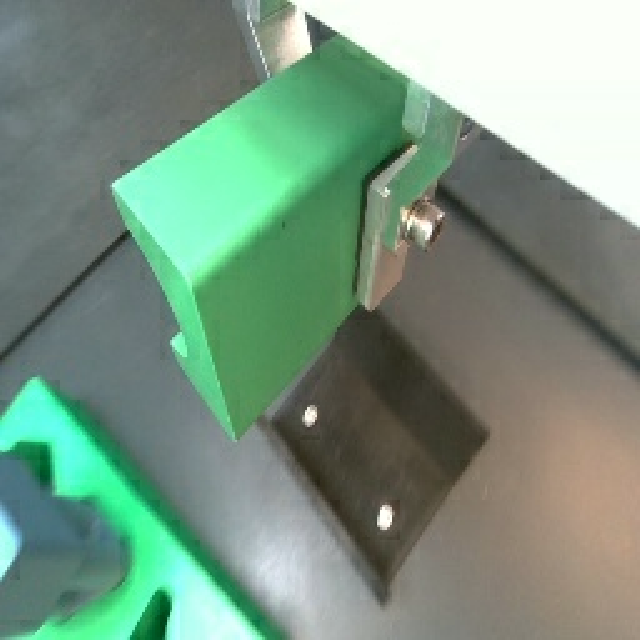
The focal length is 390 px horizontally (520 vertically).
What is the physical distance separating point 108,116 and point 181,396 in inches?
8.09

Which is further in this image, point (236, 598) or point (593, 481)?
point (593, 481)

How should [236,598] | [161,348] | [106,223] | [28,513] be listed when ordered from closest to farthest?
[28,513] < [236,598] < [161,348] < [106,223]

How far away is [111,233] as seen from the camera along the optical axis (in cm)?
37.2

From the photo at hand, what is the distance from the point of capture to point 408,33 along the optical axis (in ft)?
0.245

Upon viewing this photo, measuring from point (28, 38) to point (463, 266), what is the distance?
0.391 meters

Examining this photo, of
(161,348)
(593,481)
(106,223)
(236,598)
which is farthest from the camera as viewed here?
(106,223)

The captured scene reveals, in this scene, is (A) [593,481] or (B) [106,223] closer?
(A) [593,481]

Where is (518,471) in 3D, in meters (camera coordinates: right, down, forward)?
(0.146, 0.079, 0.276)

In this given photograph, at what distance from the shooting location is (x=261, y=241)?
0.096 m

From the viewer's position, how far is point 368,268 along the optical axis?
0.134m

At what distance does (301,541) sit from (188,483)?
0.304 feet

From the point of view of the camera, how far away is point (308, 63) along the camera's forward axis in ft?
0.409

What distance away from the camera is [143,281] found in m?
0.365

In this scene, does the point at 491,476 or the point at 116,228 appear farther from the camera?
the point at 116,228

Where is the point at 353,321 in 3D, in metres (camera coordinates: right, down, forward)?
(0.032, -0.001, 0.301)

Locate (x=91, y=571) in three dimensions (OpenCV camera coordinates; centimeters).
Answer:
(-11.8, 10.0, 20.7)

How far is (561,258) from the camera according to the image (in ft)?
0.998

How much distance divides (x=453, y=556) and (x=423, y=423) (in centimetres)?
6.9

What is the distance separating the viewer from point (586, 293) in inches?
11.74

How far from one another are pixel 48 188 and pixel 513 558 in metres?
0.432

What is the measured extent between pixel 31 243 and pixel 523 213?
1.389 feet

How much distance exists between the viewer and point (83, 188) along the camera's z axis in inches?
14.01
